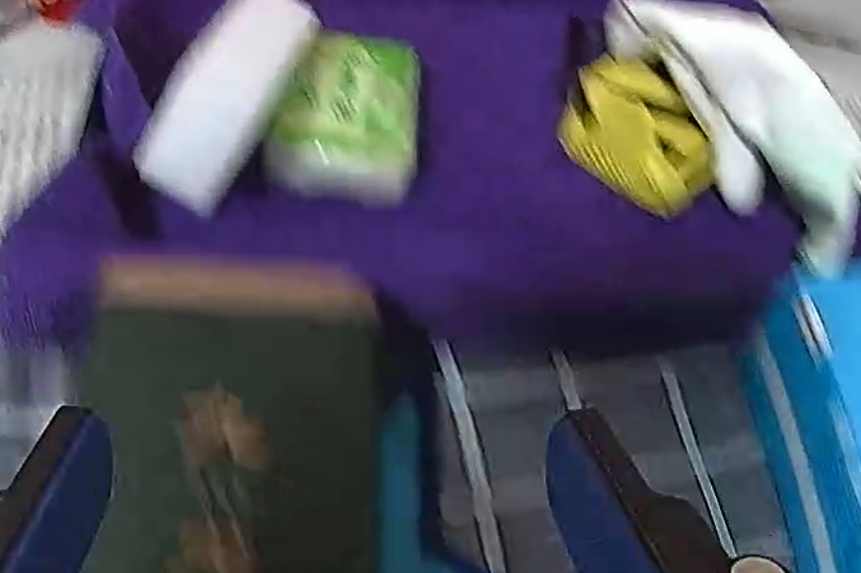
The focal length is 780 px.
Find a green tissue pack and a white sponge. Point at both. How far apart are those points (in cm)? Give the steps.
Green tissue pack: at (349, 113), depth ≈ 29.9 cm
White sponge: at (221, 94), depth ≈ 25.5 cm
Gap across the image ≈ 4.3 cm
Depth gap = 29.9 - 25.5 = 4.4 cm
Distance = sqrt(gap across the image^2 + depth gap^2) = sqrt(4.3^2 + 4.4^2) = 6.2 cm
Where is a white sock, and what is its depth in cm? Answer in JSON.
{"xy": [762, 88], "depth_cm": 27.3}
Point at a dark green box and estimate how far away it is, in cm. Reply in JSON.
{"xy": [234, 507], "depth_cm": 17.2}
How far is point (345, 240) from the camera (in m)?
0.288
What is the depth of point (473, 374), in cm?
26.4
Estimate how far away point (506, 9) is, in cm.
38.8
